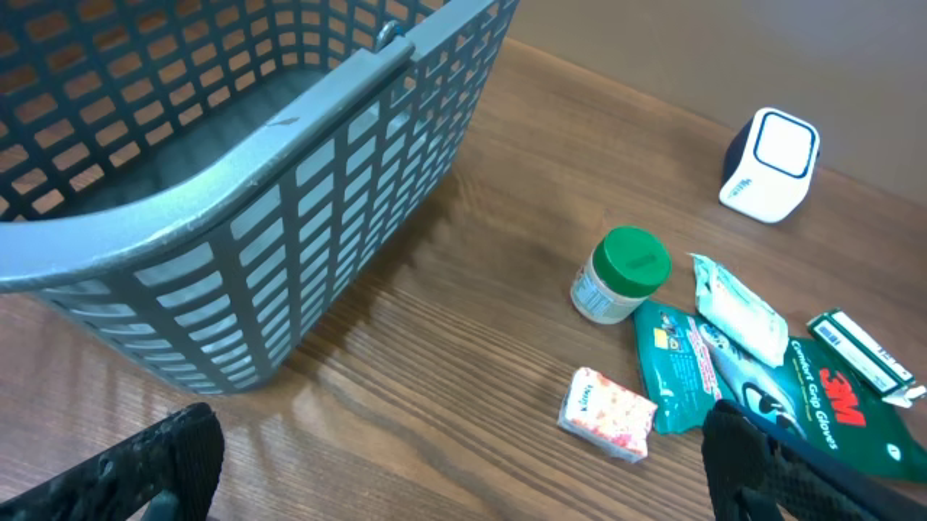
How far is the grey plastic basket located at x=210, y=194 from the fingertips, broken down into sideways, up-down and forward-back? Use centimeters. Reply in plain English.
7.6 cm to the left, 2.8 cm up and 6.4 cm forward from the fingertips.

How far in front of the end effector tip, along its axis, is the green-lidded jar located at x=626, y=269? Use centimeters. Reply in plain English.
29.5 cm from the fingertips.

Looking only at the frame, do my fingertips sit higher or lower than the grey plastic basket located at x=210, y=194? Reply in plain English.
The fingertips are lower in the frame.

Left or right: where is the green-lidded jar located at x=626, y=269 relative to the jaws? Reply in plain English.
Right, judging by the image.

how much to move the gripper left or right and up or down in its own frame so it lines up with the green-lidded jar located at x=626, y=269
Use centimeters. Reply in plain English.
To center the green-lidded jar located at x=626, y=269 on the tool axis, the gripper moves 14.2 cm to the right and 11.5 cm down.

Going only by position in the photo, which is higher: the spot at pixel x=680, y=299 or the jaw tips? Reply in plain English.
The spot at pixel x=680, y=299 is higher in the photo.

